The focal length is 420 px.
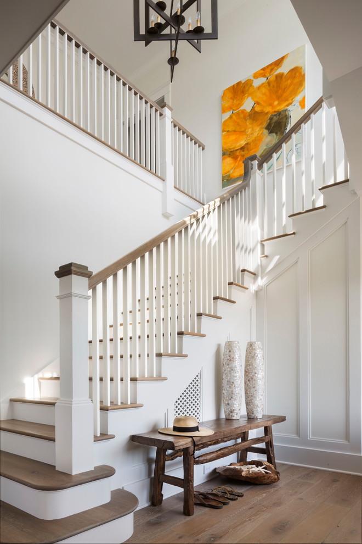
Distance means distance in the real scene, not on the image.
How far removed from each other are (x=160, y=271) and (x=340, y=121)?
4.64 ft

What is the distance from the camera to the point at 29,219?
3469 mm

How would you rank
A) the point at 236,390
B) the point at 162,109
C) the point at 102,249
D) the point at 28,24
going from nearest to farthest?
the point at 28,24 < the point at 236,390 < the point at 102,249 < the point at 162,109

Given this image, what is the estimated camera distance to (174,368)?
2885 millimetres

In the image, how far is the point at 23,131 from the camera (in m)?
3.49

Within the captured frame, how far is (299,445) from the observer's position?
11.5 feet

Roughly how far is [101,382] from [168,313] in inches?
25.8

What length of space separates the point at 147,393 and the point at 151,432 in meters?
0.23

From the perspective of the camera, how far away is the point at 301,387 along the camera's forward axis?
355 centimetres

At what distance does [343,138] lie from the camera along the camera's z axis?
2459 millimetres

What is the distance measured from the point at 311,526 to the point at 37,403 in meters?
1.76

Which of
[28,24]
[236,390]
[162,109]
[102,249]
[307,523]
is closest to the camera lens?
[28,24]

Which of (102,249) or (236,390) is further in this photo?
(102,249)

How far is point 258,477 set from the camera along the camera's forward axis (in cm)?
289

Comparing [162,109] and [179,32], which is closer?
[179,32]

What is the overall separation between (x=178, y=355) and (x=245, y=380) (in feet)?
2.49

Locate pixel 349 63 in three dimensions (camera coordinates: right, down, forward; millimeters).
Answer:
(764, -946, 1918)

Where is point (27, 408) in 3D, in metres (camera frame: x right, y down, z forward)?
(-1.02, 0.91, 2.82)

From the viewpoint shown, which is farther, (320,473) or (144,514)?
(320,473)

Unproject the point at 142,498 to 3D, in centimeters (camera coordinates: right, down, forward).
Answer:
(-23, 134, 250)

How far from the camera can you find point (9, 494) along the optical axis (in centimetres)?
208

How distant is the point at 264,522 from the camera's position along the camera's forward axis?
2.27 metres

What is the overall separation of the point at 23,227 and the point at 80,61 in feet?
5.78
